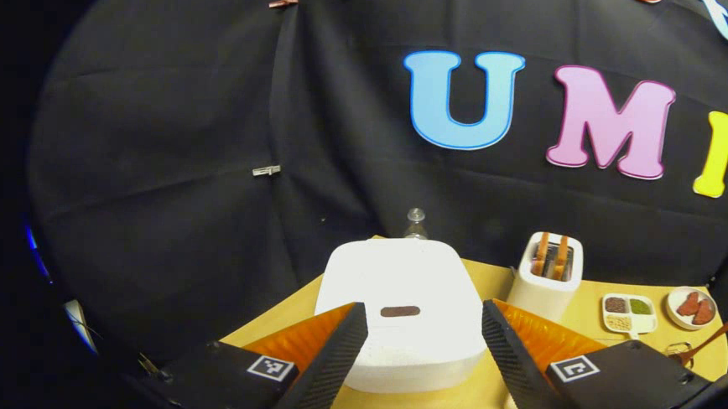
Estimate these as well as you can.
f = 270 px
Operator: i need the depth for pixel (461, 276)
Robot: 0.398 m
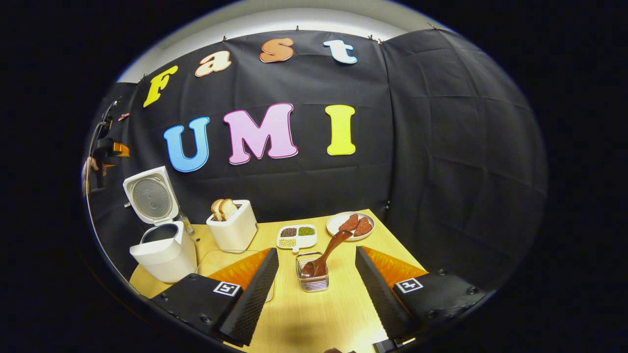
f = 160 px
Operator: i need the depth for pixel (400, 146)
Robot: 0.844 m
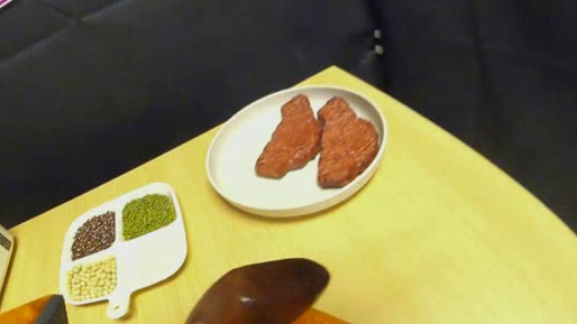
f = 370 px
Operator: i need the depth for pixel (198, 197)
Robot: 0.396 m
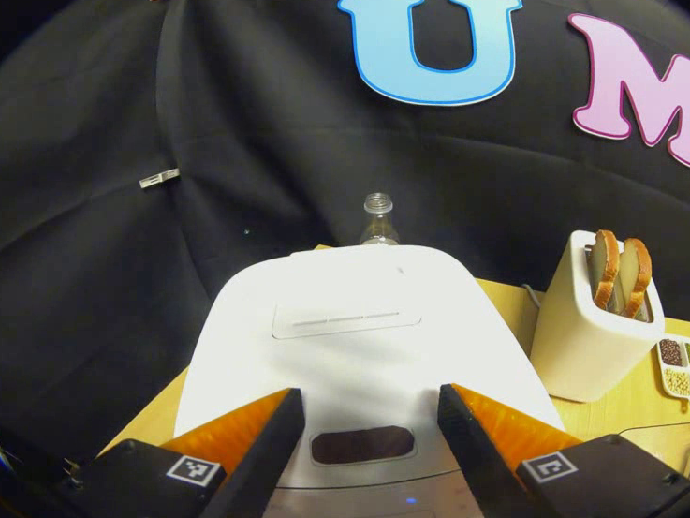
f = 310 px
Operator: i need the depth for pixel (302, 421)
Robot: 0.138 m
